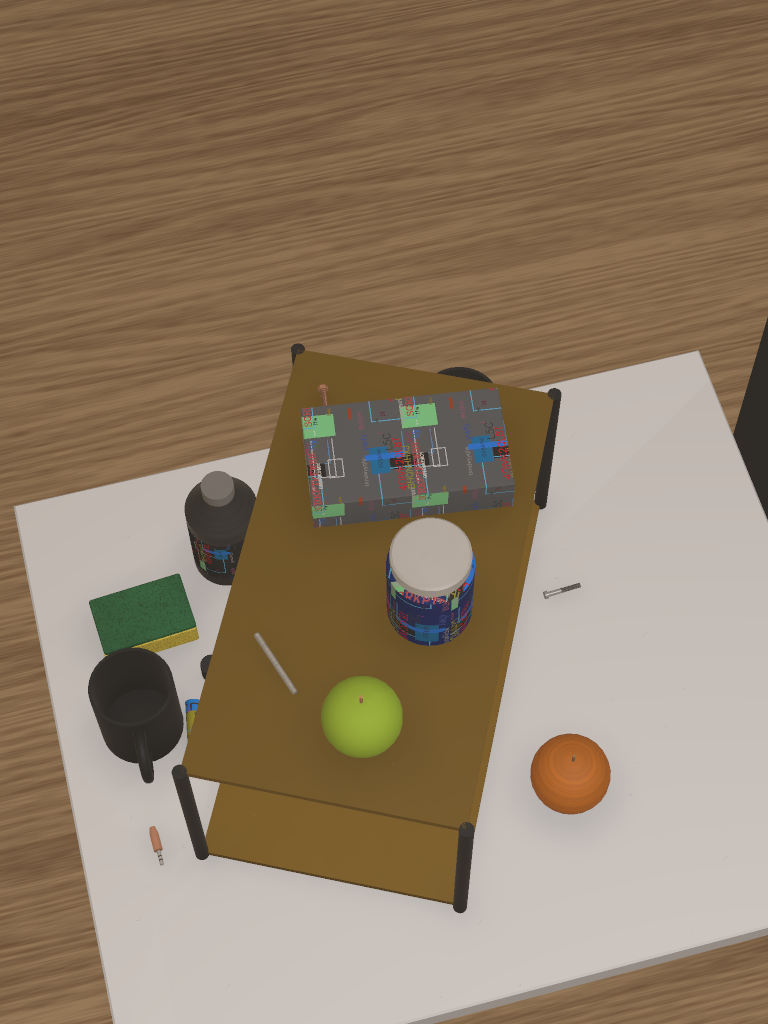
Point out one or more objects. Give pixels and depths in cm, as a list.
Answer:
- mug (133,699): 178.6 cm
- sponge (145,617): 179.4 cm

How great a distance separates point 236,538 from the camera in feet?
5.804

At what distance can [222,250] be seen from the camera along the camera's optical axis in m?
2.999

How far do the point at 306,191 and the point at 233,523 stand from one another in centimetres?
139.4

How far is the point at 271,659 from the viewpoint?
1583 millimetres

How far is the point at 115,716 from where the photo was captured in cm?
177.8

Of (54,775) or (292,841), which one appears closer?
(292,841)

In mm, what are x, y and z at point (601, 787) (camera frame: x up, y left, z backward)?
(-243, -192, -1694)

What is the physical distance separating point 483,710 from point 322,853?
0.245 meters

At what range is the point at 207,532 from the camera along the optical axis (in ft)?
5.781

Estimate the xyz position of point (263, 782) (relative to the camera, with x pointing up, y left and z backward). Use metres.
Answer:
(-0.216, 0.096, -1.536)

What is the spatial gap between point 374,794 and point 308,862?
0.205 meters

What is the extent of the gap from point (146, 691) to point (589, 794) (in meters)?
0.422

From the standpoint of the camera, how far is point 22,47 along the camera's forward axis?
10.505 feet

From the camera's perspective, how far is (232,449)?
2.826m

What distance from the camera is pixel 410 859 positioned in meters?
1.707

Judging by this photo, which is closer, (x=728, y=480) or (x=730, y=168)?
(x=728, y=480)
